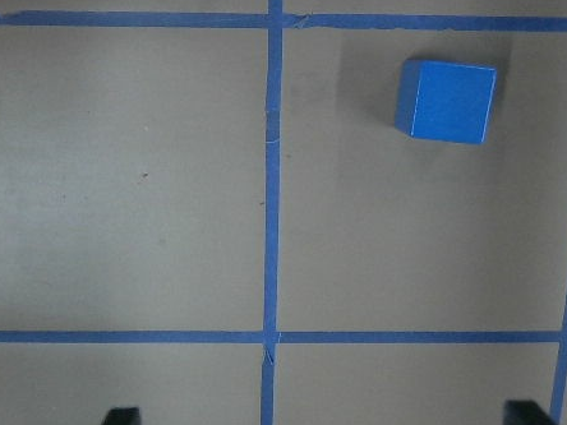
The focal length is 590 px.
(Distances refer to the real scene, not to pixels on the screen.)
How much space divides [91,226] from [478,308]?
308 millimetres

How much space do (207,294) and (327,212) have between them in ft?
0.371

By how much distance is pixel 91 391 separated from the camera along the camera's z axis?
18.87 inches

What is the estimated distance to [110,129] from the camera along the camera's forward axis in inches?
16.71

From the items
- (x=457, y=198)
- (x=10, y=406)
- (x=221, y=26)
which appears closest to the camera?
(x=221, y=26)

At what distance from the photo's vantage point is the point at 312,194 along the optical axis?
443mm

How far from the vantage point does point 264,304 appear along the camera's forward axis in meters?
0.465

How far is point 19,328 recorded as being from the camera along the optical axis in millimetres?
462

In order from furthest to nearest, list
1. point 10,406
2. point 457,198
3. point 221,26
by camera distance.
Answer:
point 10,406 → point 457,198 → point 221,26

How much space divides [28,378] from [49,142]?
0.635ft

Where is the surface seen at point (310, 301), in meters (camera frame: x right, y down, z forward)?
(0.022, 0.070, 0.465)

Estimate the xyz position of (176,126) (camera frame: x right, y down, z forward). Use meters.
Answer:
(-0.077, -0.062, 0.426)

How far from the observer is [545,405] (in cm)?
49.8

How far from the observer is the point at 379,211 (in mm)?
448

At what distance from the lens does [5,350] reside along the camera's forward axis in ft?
1.532

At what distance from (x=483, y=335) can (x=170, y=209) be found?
26.8 centimetres

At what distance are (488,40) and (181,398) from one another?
14.31 inches

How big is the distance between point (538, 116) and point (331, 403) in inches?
10.94

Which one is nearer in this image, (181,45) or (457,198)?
(181,45)

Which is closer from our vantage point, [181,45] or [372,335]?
[181,45]

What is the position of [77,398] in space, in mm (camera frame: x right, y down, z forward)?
(-167, 151, 481)

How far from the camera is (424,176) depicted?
1.451ft

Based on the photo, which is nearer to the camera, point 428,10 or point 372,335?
point 428,10
